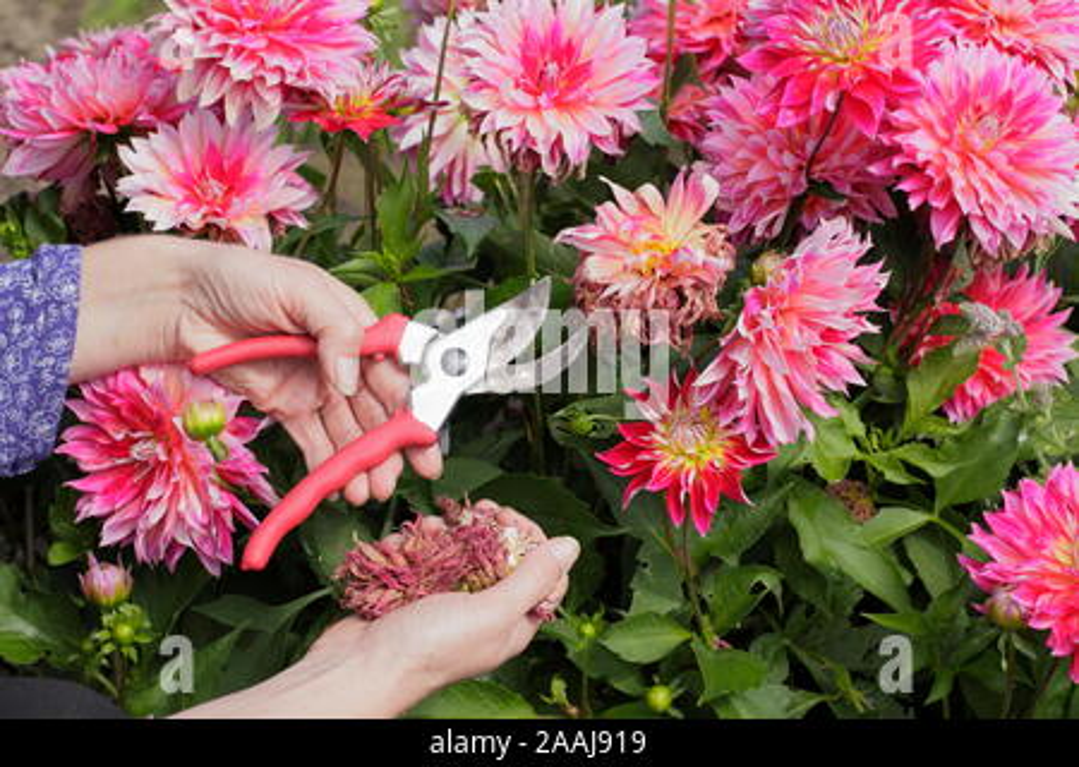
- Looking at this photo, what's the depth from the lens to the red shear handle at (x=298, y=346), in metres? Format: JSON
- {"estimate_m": 1.23}
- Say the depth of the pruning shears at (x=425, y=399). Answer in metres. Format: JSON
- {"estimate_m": 1.18}
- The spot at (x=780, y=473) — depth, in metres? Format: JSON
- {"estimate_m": 1.24}
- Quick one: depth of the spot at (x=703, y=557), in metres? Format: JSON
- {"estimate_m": 1.25}
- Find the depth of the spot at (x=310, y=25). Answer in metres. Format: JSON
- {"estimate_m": 1.26}
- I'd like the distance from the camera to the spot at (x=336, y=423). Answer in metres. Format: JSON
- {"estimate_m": 1.24}
